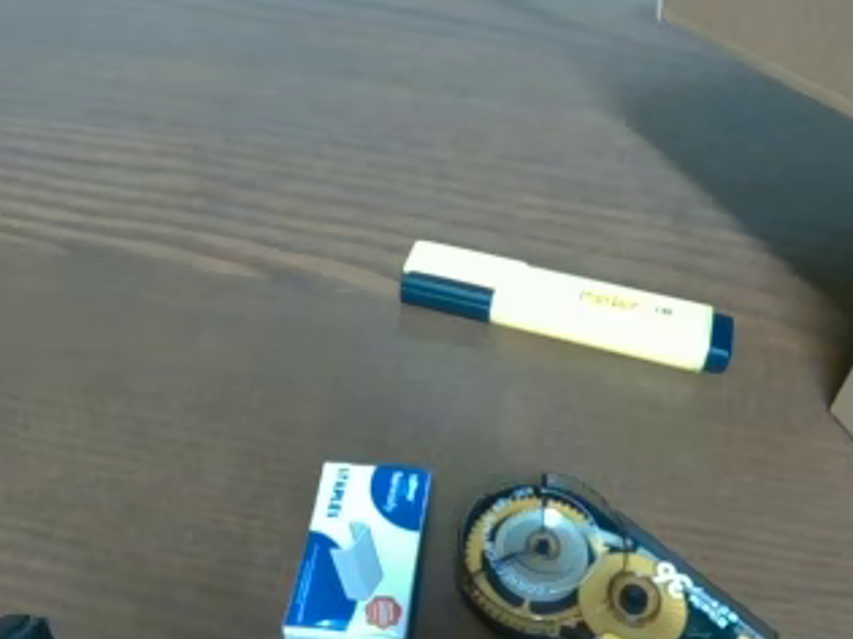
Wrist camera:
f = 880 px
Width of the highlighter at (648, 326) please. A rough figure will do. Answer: 2cm
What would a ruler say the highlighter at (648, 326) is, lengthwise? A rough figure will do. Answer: 12cm
